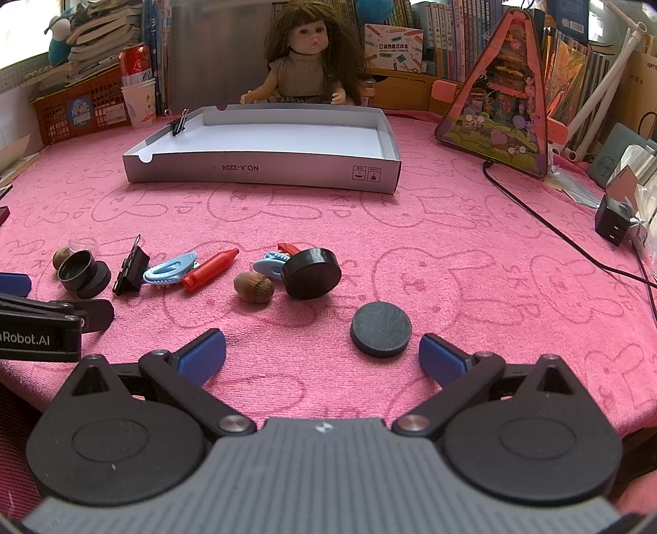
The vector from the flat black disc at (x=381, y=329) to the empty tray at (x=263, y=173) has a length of 194 mm.
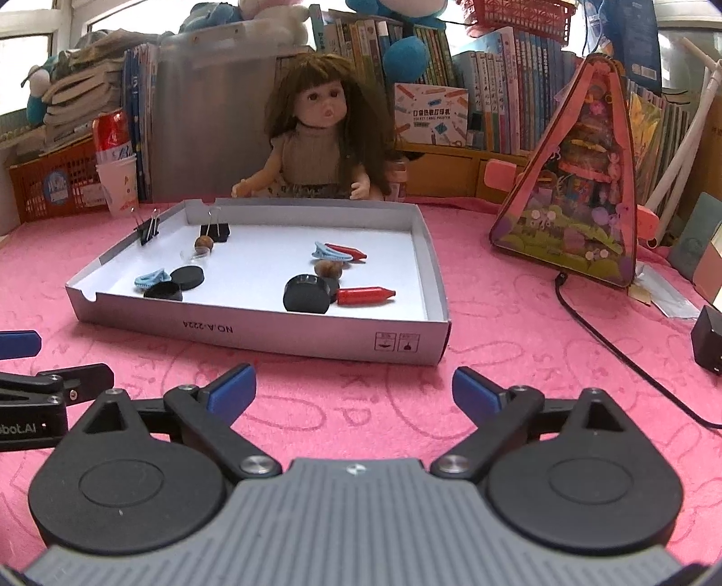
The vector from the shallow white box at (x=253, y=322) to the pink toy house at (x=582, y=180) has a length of 350 mm.
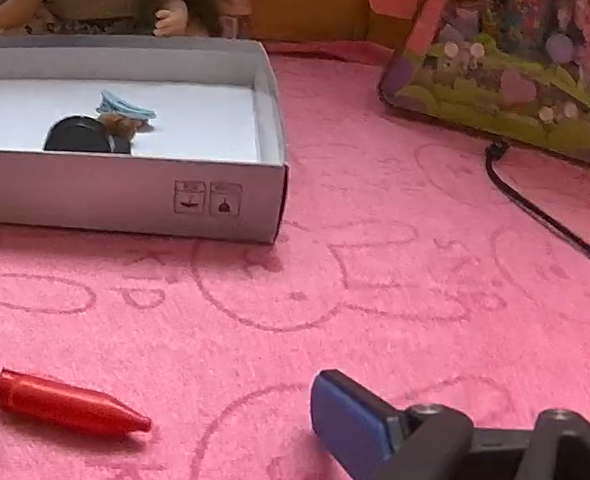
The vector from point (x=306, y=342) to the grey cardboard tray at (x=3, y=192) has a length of 138 mm.
